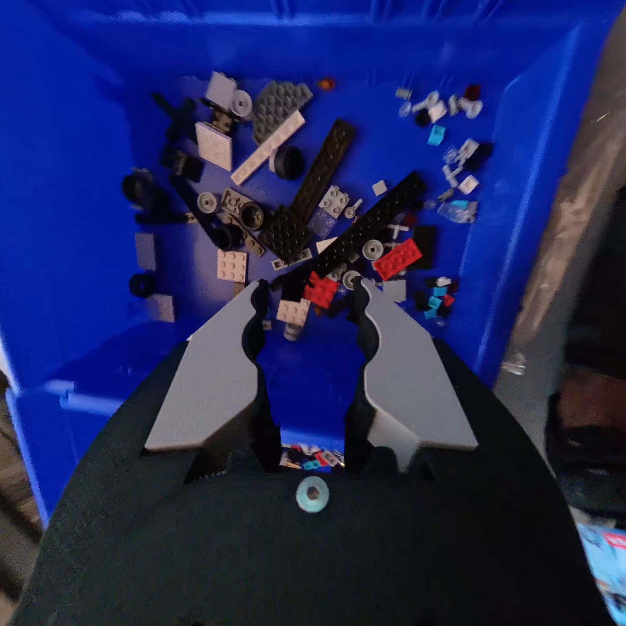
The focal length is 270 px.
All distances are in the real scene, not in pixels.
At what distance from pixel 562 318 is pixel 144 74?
1.166 feet

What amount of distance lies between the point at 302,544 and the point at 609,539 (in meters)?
0.165

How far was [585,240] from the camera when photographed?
19.2 cm

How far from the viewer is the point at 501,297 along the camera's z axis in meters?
0.161

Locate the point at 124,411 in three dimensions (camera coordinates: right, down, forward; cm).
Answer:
(-4.8, 2.5, 7.0)

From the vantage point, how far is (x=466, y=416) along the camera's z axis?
2.69 inches

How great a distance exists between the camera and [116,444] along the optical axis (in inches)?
2.46

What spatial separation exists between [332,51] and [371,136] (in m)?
0.051

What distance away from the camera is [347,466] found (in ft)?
0.523

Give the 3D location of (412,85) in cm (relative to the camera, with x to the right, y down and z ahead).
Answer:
(6.4, -14.6, 17.3)

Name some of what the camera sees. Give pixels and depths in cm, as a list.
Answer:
- blue bin (76, 232): 17.9 cm
- red plate (319, 289): 21.4 cm

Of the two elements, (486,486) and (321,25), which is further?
(321,25)

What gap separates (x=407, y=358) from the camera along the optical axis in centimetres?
8.5

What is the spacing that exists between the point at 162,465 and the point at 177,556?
20 millimetres

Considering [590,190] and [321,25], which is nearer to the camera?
[321,25]

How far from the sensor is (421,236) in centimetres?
19.6

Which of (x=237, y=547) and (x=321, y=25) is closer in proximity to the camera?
(x=237, y=547)

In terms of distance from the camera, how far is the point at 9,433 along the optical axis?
1445mm
